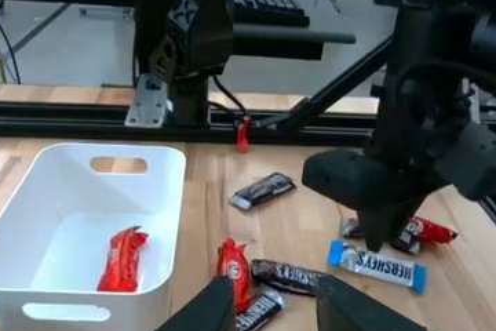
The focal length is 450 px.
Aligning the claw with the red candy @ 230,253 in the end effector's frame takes 17 mm to the left and 114 mm down.
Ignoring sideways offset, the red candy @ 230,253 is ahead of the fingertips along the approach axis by 274 mm.
